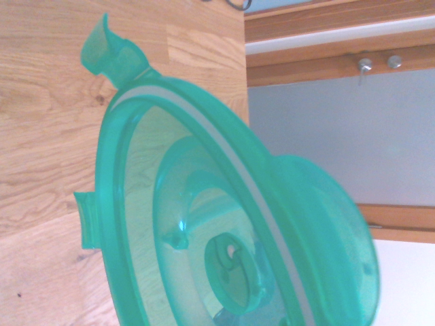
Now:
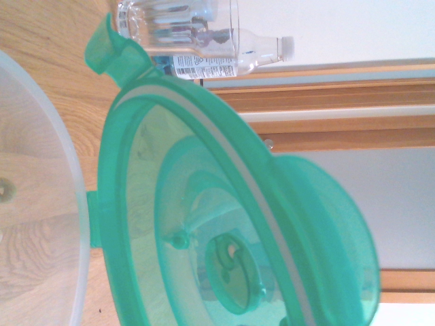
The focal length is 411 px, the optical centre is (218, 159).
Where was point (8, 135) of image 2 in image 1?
out of view
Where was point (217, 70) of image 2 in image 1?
out of view
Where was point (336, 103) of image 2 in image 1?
out of view
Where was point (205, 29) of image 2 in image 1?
out of view
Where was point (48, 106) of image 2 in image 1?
out of view
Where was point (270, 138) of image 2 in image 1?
[398, 54]
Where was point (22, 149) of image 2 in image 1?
out of view
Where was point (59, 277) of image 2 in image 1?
out of view
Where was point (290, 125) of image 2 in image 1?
[423, 36]
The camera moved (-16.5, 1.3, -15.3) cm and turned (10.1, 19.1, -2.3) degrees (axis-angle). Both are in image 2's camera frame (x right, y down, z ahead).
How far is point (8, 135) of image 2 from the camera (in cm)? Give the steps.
In image 1: out of view, so can't triangulate
Depth by eye ≈ 29.3 cm
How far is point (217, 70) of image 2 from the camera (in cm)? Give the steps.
In image 1: out of view, so can't triangulate
Depth by eye ≈ 61.7 cm
